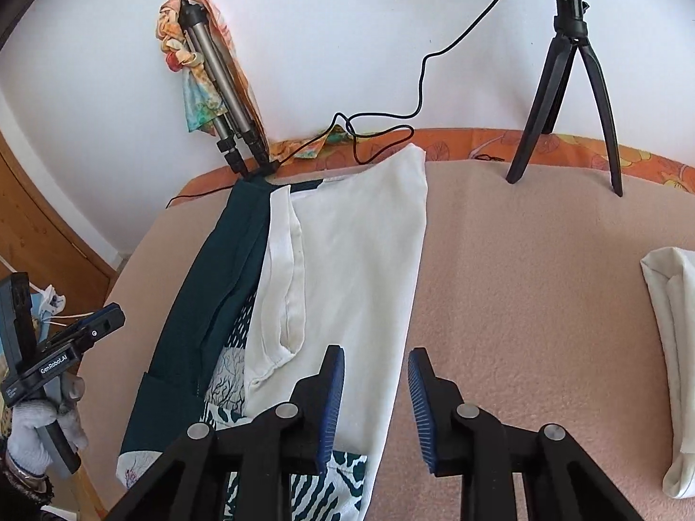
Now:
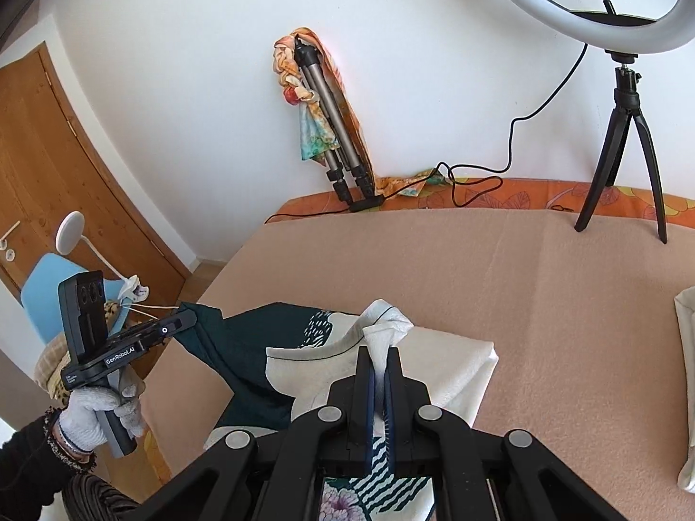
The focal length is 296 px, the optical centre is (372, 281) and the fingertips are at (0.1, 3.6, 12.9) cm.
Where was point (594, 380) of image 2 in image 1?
[549, 368]
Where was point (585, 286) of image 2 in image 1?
[526, 248]
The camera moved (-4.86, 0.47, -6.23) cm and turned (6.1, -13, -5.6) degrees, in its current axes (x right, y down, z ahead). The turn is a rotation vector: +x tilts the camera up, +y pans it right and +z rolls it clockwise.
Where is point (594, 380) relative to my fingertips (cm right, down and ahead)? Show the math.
Match in image 1: (549, 368)
Lens distortion: too large to triangulate
Estimated depth ≈ 18.4 cm
Right of the camera ≈ 18.5 cm
Down from the camera ≈ 8.3 cm
From the fingertips = (right, down, depth) − fingertips = (18.5, 8.3, 18.4) − (0.1, 3.6, 12.9) = (18.4, 4.7, 5.5) cm
Would closing now pinch that exact spot? no
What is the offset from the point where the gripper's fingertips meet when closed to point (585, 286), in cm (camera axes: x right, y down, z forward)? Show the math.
Match in image 1: (526, 248)
Lens distortion: too large to triangulate
Estimated depth ≈ 24.7 cm
Right of the camera ≈ 22.0 cm
Down from the camera ≈ 0.5 cm
From the fingertips = (right, down, depth) − fingertips = (22.0, 0.5, 24.7) − (0.1, 3.6, 12.9) = (21.9, -3.1, 11.8) cm
Would closing now pinch that exact spot? no
